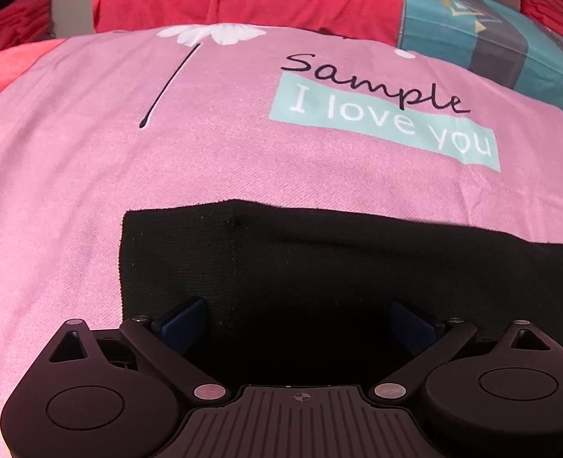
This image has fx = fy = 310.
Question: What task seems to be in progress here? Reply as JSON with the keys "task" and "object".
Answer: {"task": "handling or folding fabric", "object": "black cloth item"}

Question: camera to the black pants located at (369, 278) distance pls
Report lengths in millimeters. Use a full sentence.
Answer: The distance from the camera to the black pants located at (369, 278) comes out to 146 mm.

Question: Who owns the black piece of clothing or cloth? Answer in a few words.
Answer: Can't tell from the photo.

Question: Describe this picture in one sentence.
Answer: A dark gripper is positioned over a black piece of fabric lying on a pink printed cloth, with red and teal fabric along the top edge.

